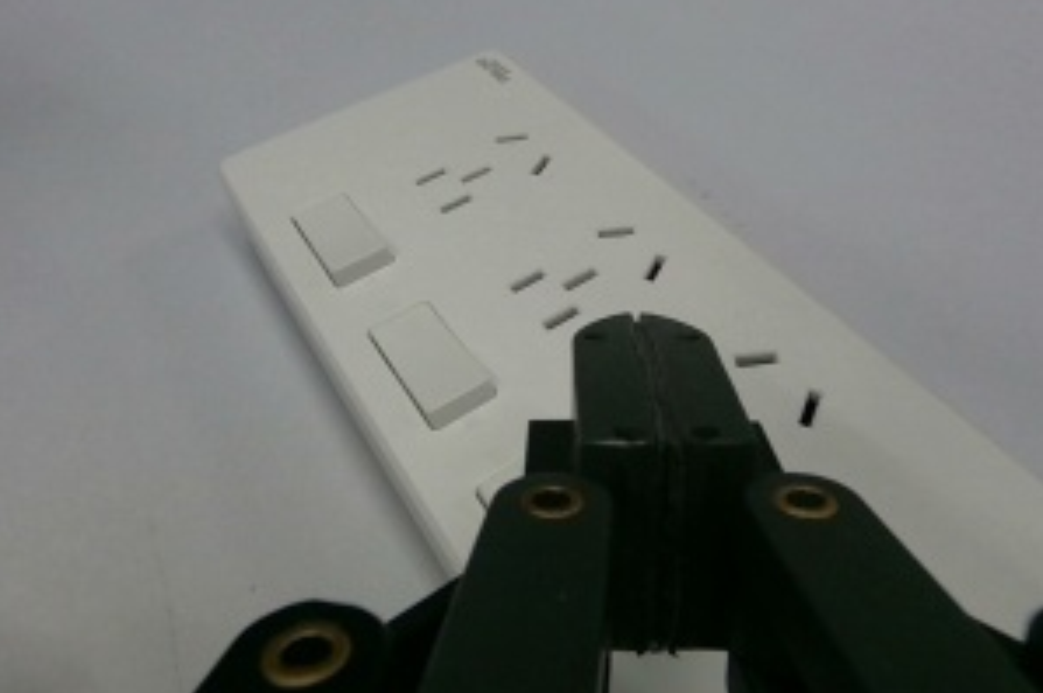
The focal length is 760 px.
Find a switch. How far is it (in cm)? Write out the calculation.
Pixel: (442, 376)
Endpoints: (401, 384), (459, 345)
Size in pixels = √((459 - 401)² + (384 - 345)²) = 70 px
Real size ≈ 1.3 cm
Depth = focal length × real size / size in pixels = 760 × 1.3 / 70 = 14.1 cm
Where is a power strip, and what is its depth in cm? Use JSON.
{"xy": [463, 229], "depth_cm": 16.9}
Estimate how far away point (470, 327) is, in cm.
15.0
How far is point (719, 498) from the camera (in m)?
0.08
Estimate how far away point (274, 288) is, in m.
0.20
